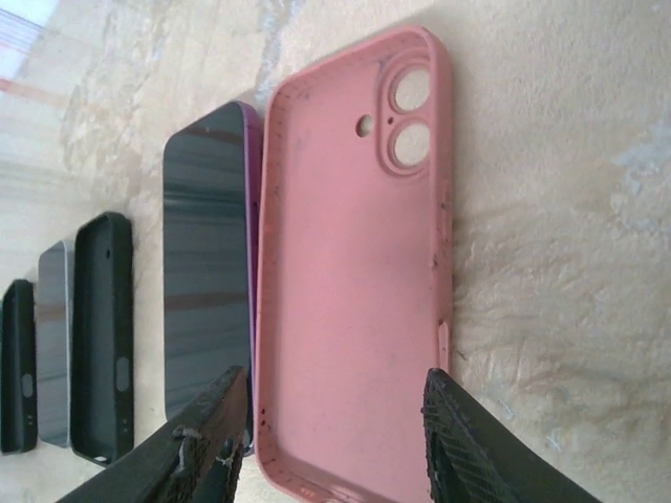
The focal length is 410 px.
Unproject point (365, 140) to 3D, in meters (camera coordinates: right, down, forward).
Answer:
(0.011, -0.037, 0.142)

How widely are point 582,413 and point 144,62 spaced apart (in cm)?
29.3

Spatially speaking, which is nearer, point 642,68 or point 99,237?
point 642,68

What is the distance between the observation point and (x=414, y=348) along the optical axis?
124 mm

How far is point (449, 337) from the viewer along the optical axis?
4.60 inches

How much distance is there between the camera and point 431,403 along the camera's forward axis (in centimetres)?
8.7

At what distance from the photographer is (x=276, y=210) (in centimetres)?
16.3

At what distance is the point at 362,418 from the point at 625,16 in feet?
0.43

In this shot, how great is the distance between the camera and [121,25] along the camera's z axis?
0.962 ft

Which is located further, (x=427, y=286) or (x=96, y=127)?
(x=96, y=127)

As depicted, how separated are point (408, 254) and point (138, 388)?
0.19 m

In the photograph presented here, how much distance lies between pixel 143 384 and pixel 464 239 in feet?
0.66

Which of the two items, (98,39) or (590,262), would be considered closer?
(590,262)

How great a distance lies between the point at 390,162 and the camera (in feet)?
0.44

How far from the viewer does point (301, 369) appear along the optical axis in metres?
0.15

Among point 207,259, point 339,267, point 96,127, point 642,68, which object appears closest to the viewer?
point 642,68

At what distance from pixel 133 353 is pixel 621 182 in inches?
9.76

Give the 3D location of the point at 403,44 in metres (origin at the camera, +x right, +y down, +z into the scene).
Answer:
(0.023, -0.067, 0.135)

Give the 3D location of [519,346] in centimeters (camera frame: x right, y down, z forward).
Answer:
(4.8, 2.5, 10.5)

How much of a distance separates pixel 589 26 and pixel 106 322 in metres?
0.28

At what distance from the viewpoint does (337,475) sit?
13.9 cm

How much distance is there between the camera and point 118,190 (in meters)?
0.27

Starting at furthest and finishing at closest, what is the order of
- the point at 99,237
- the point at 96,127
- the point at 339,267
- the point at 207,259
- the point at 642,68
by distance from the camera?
the point at 96,127
the point at 99,237
the point at 207,259
the point at 339,267
the point at 642,68
